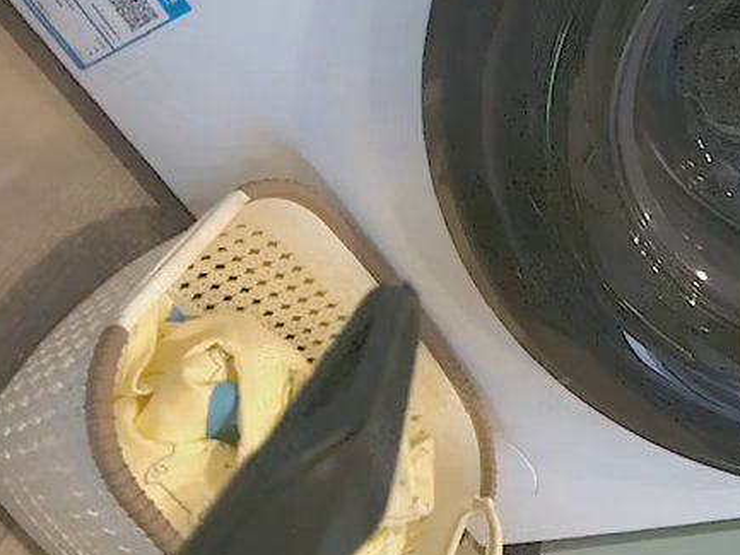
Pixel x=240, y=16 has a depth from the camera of 48.8 cm.
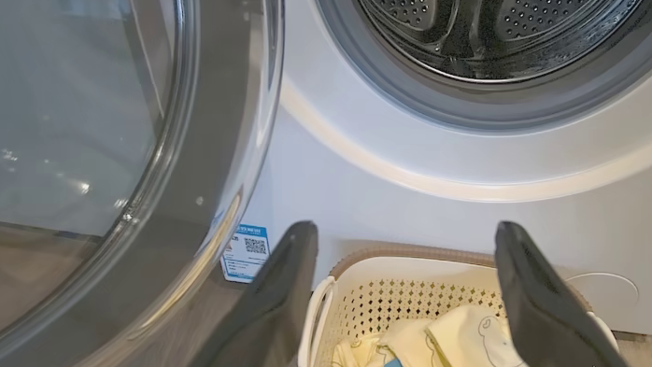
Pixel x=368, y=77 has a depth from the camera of 42.2 cm.
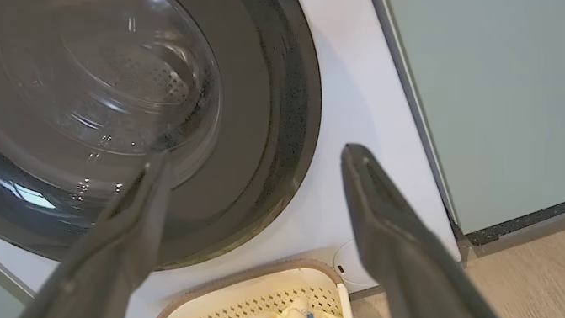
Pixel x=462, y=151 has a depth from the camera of 47.5 cm.
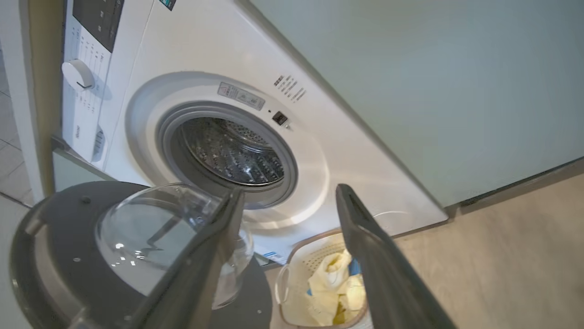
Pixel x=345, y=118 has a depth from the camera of 35.8 cm.
